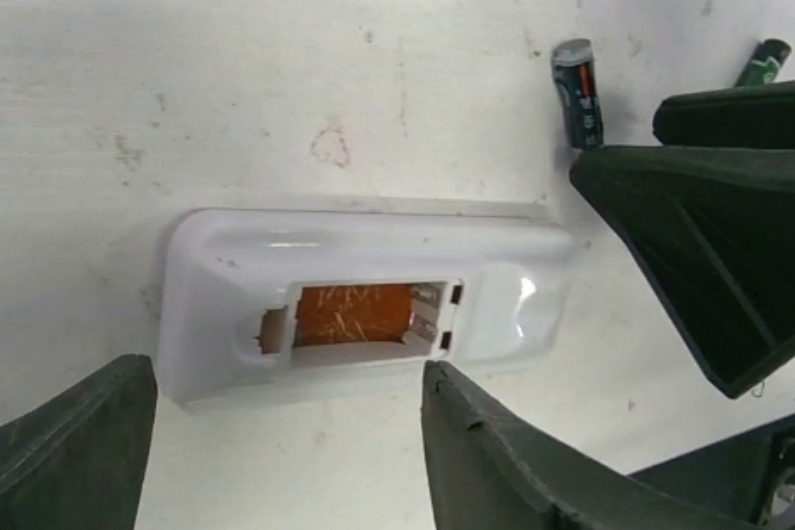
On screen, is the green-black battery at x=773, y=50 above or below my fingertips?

Above.

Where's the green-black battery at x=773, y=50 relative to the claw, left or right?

Right!

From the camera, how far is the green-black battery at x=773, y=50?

Roughly 26.4 cm.

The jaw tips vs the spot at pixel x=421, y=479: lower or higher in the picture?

Higher.

